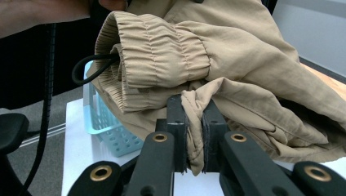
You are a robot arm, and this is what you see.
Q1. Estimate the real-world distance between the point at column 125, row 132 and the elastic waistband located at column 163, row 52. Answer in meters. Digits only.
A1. 0.190

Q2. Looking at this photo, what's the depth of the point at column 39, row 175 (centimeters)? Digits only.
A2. 99.3

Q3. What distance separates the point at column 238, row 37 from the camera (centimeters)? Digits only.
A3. 11.1

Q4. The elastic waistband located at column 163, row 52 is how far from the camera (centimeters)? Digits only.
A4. 9.8

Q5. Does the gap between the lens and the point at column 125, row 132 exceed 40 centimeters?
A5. no

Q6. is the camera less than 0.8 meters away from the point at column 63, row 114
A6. no

